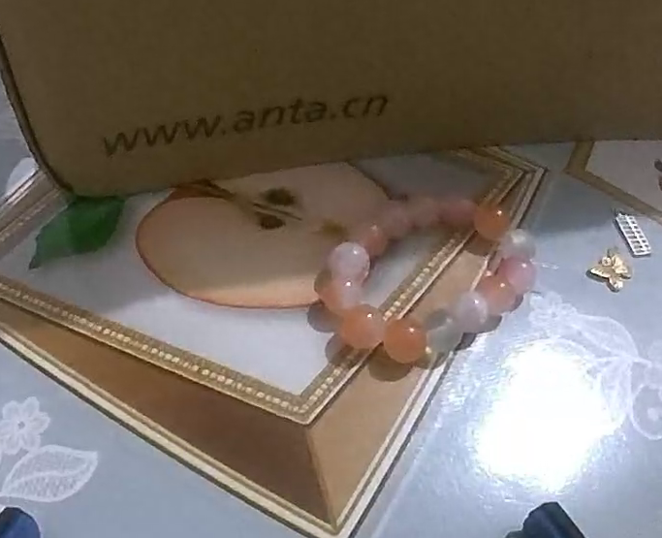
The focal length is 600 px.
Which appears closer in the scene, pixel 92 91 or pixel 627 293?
pixel 92 91

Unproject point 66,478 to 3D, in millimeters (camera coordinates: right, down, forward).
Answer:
(-56, 43, 111)

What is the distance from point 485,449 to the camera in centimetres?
12.3

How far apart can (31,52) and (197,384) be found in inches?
3.35

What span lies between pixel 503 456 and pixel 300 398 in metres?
0.047

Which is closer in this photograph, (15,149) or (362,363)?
(362,363)

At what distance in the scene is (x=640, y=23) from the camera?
0.150 metres

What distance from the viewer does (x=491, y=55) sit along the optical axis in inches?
5.98

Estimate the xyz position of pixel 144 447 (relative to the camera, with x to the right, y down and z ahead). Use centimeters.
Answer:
(-3.9, 3.7, 11.7)

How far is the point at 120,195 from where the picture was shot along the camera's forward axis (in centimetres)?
15.9

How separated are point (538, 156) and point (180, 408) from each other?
13.5 centimetres

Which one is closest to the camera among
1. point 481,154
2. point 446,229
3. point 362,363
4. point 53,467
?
point 53,467

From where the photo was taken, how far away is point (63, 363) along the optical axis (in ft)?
0.419

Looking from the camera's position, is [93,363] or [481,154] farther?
[481,154]

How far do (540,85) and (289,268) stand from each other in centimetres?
9.4

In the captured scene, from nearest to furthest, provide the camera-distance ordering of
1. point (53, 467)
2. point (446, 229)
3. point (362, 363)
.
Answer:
point (53, 467), point (362, 363), point (446, 229)

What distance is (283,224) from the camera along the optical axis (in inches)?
6.19

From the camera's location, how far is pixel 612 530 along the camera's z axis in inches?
4.42

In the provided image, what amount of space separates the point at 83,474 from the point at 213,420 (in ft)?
0.101

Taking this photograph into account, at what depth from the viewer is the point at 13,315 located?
13.5 cm

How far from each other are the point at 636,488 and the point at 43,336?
0.146 meters

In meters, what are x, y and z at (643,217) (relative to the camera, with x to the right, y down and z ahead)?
(0.100, -0.019, 0.173)

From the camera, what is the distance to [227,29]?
0.127 meters
